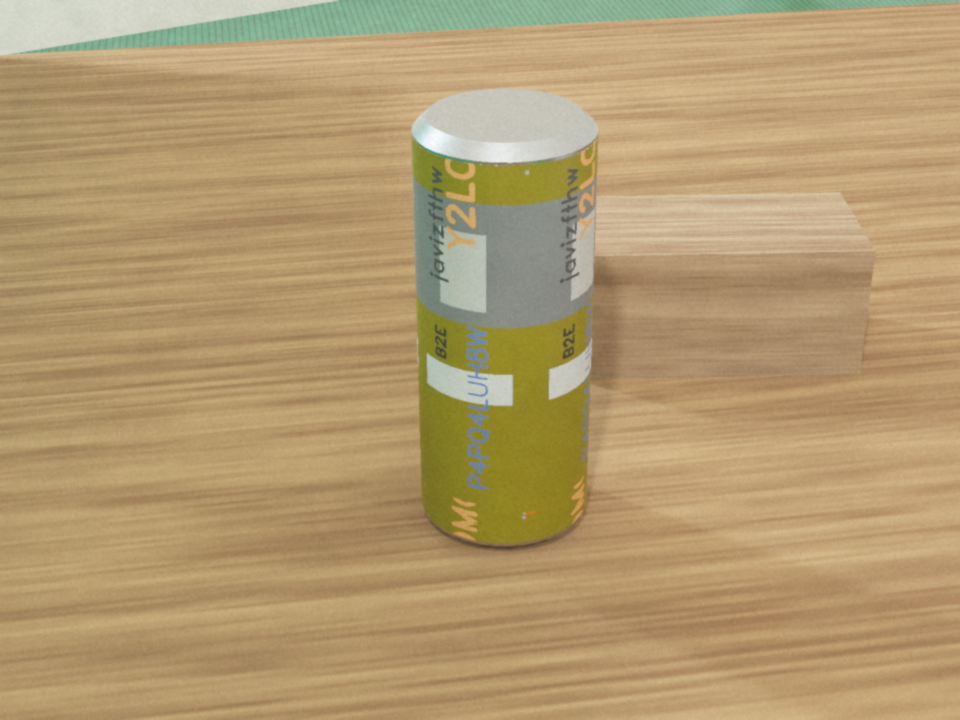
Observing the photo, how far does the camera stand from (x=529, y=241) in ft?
1.407

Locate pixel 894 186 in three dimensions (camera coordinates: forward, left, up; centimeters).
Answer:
(73.9, -19.8, 8.3)

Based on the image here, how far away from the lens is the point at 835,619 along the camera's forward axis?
0.451 m

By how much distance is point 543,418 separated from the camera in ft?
1.503

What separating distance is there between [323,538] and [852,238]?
22.4 centimetres

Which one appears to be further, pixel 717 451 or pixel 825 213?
pixel 825 213

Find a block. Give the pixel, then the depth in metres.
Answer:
[729,286], 0.560 metres

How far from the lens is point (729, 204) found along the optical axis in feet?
1.945

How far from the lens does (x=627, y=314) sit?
564mm

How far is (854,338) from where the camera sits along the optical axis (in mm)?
572

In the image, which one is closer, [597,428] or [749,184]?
[597,428]

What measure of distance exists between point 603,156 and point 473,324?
0.352 meters

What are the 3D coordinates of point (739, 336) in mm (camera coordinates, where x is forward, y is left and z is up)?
(570, -95, 9)

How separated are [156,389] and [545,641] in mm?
201

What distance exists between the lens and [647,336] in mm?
569

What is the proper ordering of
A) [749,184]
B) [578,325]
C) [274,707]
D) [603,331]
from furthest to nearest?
[749,184] → [603,331] → [578,325] → [274,707]

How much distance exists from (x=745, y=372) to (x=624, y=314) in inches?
2.07

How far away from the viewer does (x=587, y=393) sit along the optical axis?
1.550 ft
